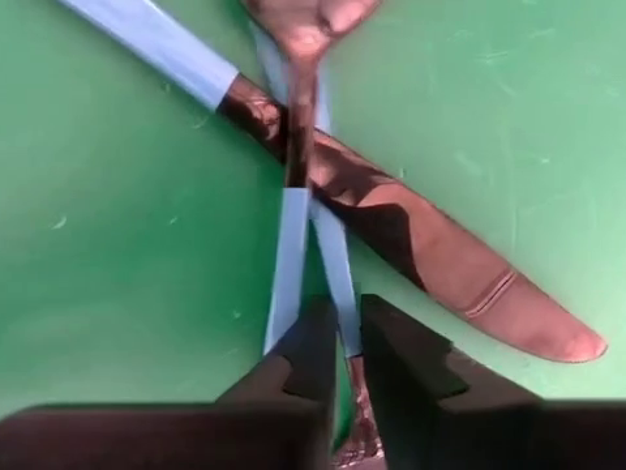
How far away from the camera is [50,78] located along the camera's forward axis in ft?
0.253

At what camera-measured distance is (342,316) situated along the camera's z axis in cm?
10.1

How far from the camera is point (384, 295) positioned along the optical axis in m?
0.106

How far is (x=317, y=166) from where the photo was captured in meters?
0.091

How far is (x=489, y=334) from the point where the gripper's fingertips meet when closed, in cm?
4.2

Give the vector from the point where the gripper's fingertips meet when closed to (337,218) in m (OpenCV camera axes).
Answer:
(-0.002, -0.023, -0.013)

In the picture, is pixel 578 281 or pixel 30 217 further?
pixel 578 281

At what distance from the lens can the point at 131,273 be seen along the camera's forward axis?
0.089 m

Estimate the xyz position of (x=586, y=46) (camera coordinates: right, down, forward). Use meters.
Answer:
(0.069, -0.048, 0.107)

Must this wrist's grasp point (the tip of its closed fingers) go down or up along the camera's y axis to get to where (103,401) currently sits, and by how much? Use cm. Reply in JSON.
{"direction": "down", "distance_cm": 2.0}

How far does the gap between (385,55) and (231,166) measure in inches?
1.64

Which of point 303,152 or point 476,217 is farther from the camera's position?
point 476,217

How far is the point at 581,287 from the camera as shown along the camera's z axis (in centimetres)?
12.7

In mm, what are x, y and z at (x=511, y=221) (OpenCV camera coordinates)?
(53, -4, 113)

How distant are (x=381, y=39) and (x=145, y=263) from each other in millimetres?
70

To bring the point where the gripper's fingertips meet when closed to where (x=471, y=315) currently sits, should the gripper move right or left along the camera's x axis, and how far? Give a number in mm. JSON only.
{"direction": "right", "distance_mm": 33}

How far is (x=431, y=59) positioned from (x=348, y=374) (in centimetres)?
7.7

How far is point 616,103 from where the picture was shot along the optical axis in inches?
4.48

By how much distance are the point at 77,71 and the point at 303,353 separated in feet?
0.219

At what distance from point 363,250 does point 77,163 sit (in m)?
0.064

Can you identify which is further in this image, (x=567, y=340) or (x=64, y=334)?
(x=567, y=340)

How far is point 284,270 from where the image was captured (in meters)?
0.094

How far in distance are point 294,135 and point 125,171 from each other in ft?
0.116

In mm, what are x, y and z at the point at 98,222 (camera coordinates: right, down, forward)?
(-44, -3, 85)

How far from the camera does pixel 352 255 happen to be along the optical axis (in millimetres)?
101
